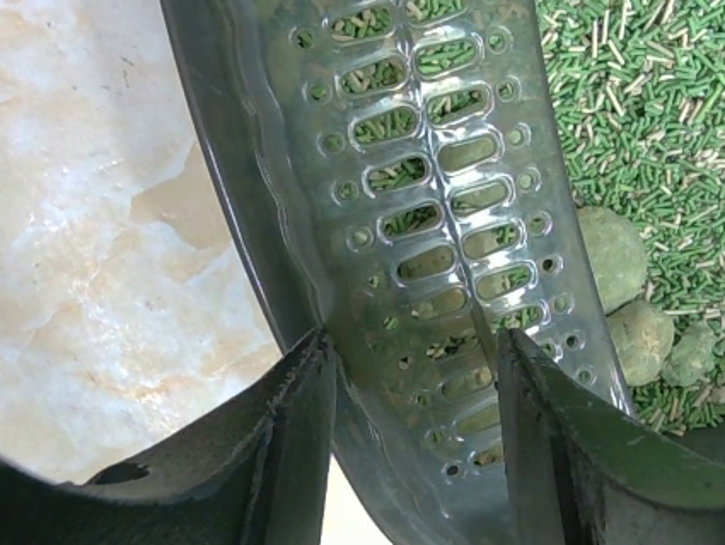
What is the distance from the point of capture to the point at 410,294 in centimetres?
14.2

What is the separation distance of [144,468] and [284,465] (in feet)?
0.070

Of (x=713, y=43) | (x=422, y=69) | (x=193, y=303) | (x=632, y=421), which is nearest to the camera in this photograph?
(x=632, y=421)

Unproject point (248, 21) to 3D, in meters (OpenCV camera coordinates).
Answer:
(-0.021, -0.047, 0.127)

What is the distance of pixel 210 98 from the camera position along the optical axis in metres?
0.135

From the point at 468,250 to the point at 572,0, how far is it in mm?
84

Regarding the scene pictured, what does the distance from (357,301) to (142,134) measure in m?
0.097

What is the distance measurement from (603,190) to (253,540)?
15.7cm

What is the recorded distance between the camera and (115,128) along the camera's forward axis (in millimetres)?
198

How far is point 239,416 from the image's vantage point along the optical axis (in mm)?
98

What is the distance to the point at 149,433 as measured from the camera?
0.739ft

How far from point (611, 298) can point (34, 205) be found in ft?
0.569

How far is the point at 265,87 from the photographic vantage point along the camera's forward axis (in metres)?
0.130

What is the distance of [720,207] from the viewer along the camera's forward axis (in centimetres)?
20.2

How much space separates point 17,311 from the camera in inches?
8.26

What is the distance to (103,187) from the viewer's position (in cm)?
20.2

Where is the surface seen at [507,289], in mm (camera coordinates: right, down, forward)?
(32, 4, 145)

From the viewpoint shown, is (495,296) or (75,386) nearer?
(495,296)

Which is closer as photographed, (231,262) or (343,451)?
(343,451)

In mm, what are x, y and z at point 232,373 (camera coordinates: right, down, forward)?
(-42, 33, 223)

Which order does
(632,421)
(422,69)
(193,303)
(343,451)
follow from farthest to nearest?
(193,303) → (343,451) → (422,69) → (632,421)

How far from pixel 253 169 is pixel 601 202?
112 mm

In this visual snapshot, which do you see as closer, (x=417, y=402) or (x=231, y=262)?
(x=417, y=402)
